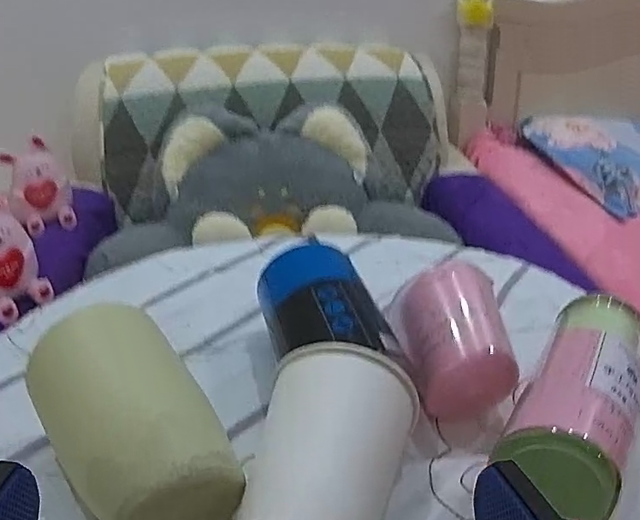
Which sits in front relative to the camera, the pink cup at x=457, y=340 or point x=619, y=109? The pink cup at x=457, y=340
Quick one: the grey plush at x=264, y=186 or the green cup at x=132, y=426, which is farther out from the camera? The grey plush
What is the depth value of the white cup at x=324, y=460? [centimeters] 19 centimeters
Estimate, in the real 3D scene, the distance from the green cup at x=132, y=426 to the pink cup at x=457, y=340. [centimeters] 16 centimeters
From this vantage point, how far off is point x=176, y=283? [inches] 15 inches
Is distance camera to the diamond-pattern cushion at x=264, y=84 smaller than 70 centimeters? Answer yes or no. No
